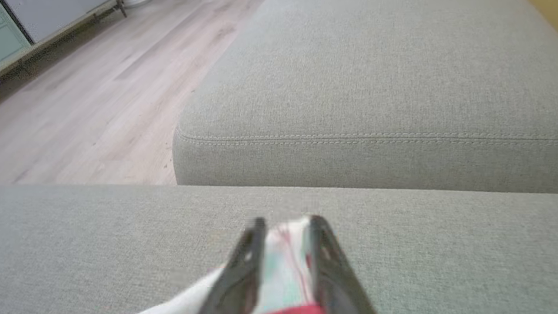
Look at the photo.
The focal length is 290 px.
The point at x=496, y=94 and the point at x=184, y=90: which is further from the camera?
point at x=184, y=90
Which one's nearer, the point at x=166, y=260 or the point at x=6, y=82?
point at x=166, y=260
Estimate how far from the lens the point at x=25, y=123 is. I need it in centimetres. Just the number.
142.3
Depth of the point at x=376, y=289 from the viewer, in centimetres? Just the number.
14.9
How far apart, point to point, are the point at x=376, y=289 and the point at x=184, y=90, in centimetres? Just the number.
129.7
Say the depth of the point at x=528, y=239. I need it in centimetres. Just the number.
16.3
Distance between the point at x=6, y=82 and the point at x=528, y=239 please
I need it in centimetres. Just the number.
273.9
